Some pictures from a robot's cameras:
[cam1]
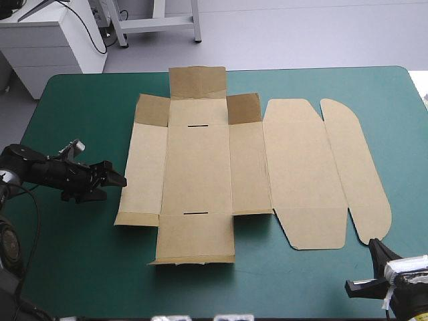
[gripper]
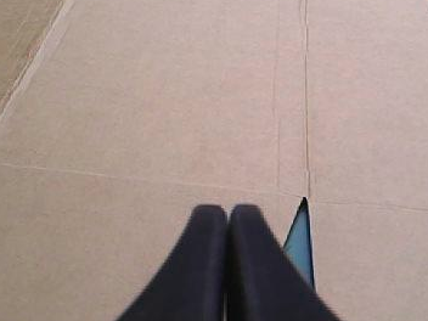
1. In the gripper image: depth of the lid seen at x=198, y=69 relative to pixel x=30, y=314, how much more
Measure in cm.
12.5 cm
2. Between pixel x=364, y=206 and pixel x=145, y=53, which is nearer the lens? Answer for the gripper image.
Pixel x=364, y=206
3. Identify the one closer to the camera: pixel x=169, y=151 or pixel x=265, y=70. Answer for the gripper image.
Pixel x=169, y=151
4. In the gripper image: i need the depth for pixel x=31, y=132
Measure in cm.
36.5 cm
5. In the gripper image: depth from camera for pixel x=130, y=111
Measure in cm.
37.9 cm
